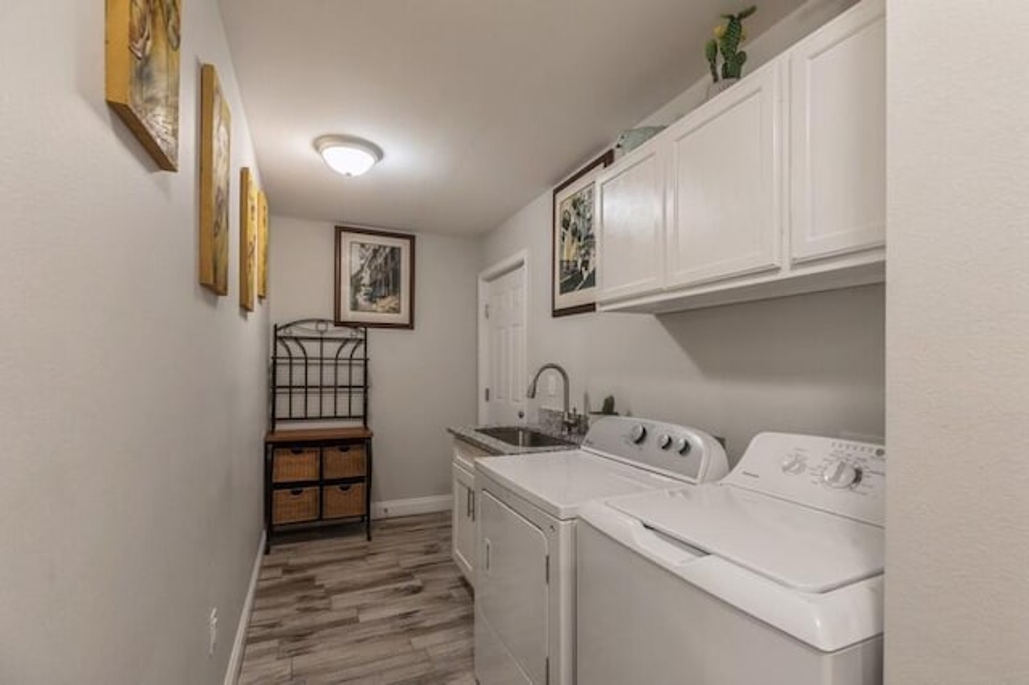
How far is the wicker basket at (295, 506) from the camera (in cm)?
326.0
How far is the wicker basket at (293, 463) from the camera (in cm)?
327.7
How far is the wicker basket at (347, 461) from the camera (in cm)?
341.2
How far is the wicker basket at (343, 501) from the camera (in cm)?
339.5
